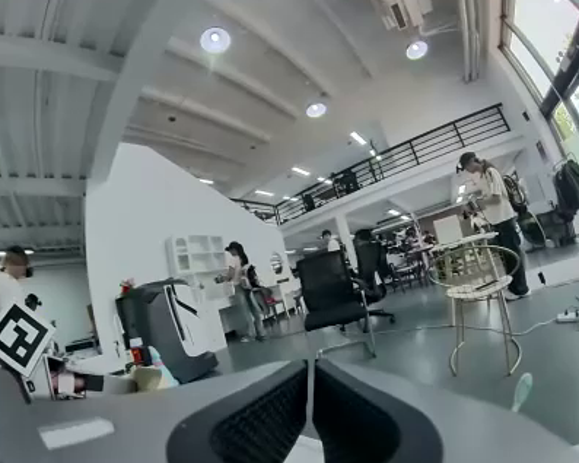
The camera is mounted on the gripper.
what is distance between the surface at [270, 168] and the surface at [314, 317]
[1] 6.82 meters
[2] 10.97 meters
Answer:
[1] 6.82 meters
The surface at [393, 81] or the surface at [270, 168]: which one is farther away from the camera?
[1] the surface at [270, 168]
[2] the surface at [393, 81]
Answer:
[1] the surface at [270, 168]
I'd like to know the distance between the surface at [359, 336] and the surface at [506, 155].
[1] 2.55 meters
[2] 5.45 meters
Answer:
[2] 5.45 meters
Guess how far the surface at [486, 317] is from the lens.
[1] 0.75 meters
[2] 1.35 meters
[3] 2.43 meters
[4] 0.42 meters
Answer:
[2] 1.35 meters
Which is closer: the surface at [498, 111], the surface at [314, 317]?
[1] the surface at [314, 317]
[2] the surface at [498, 111]
Answer:
[1] the surface at [314, 317]
